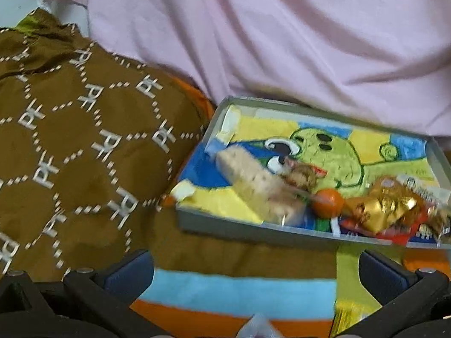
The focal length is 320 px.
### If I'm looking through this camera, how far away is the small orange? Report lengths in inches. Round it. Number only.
13

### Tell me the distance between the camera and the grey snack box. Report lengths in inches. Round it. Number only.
13

